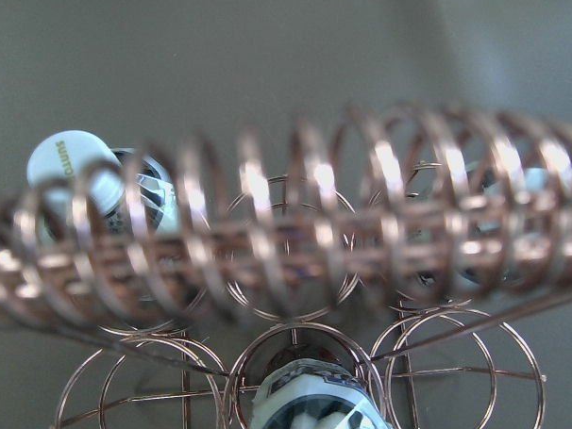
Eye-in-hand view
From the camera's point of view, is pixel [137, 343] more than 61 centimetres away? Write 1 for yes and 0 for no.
0
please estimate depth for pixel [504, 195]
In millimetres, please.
141 millimetres, roughly.
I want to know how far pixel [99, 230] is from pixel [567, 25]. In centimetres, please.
Best guess: 47.8 centimetres.
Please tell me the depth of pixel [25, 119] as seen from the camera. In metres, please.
About 0.397 metres from the camera.
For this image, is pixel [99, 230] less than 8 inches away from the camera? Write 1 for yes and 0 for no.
1
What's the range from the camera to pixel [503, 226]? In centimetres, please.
Maybe 13.7 centimetres.
